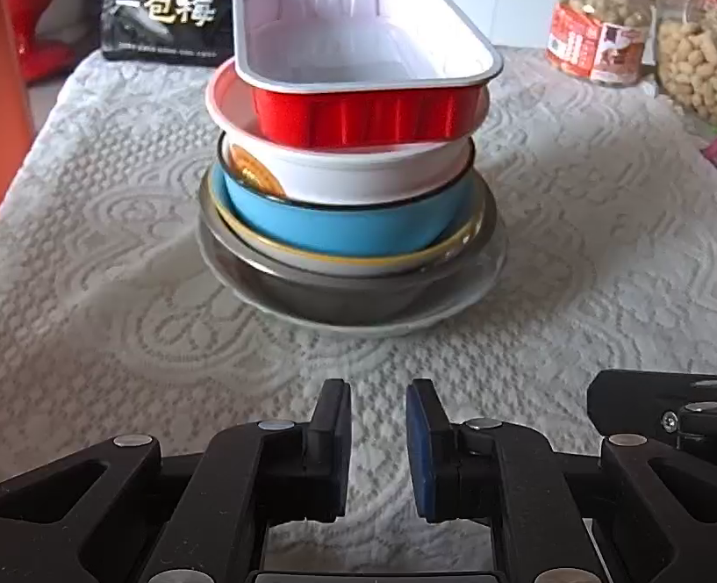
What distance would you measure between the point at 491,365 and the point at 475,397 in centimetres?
2.7

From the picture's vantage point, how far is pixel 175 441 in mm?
311

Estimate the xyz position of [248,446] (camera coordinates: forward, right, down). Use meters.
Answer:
(0.093, -0.016, 0.023)

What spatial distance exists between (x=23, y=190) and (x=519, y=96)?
489mm

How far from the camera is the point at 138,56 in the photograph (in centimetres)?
63.3

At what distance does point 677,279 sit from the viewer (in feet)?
1.466

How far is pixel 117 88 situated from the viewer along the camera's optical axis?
0.590m

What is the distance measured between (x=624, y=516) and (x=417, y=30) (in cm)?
34.5

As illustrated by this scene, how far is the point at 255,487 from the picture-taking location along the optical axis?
0.277 ft

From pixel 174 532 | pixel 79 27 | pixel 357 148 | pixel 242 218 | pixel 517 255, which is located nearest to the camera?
pixel 174 532

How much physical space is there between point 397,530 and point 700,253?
34.3 cm

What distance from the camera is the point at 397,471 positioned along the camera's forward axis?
31.2cm

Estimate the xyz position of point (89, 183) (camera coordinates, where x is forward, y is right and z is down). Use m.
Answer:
(0.467, -0.205, -0.079)

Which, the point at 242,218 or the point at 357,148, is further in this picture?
the point at 242,218

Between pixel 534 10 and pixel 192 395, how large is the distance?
1.845 m

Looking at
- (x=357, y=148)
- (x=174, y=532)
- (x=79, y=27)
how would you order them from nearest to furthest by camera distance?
(x=174, y=532), (x=357, y=148), (x=79, y=27)

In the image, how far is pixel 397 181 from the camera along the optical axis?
0.300 metres

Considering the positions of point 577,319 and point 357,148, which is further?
point 577,319

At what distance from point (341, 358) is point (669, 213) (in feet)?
1.070

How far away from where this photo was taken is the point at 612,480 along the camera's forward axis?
0.086 meters

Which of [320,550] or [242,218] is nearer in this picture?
[320,550]

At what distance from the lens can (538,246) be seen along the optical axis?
0.462 meters

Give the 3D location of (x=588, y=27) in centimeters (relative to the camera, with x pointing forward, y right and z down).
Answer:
(66.9, 26.1, -29.5)
